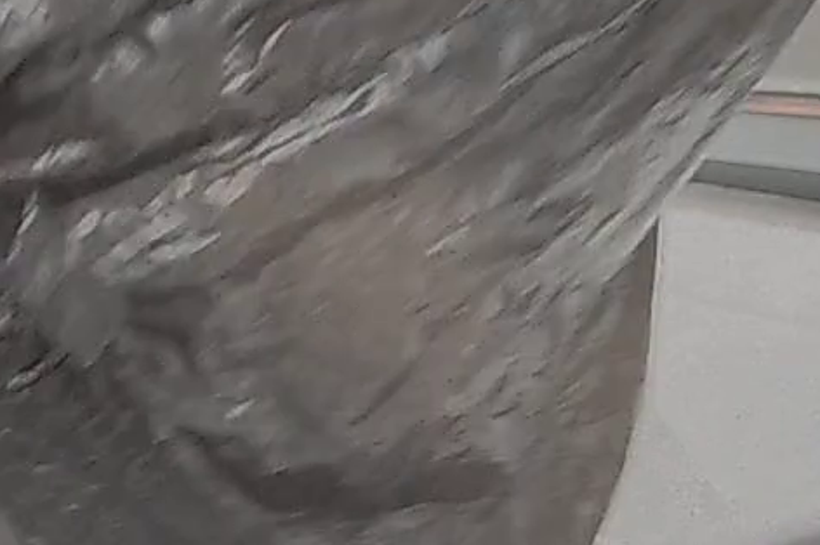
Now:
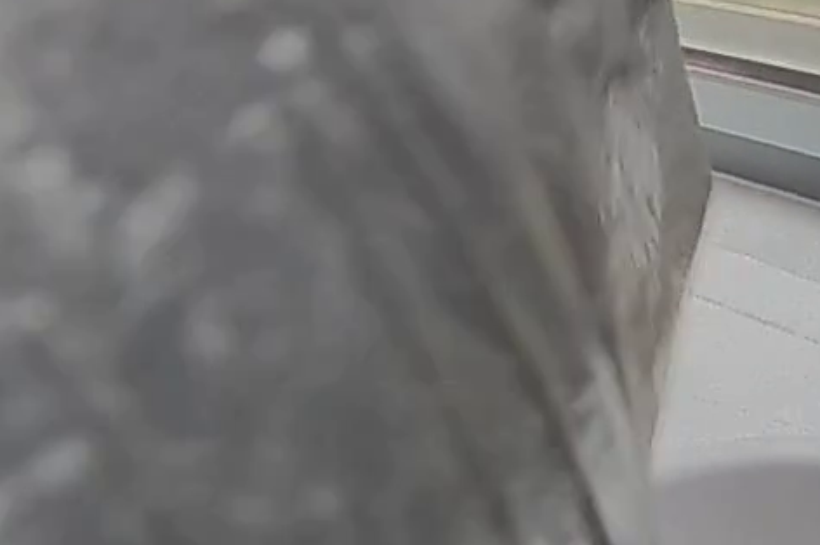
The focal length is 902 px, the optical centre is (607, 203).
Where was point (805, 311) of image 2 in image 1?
out of view
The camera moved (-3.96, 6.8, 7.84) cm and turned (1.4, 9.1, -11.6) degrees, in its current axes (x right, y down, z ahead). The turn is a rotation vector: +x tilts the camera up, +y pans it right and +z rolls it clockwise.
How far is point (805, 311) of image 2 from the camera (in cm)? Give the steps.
In image 1: out of view, so can't triangulate
Depth by eye ≈ 61.4 cm
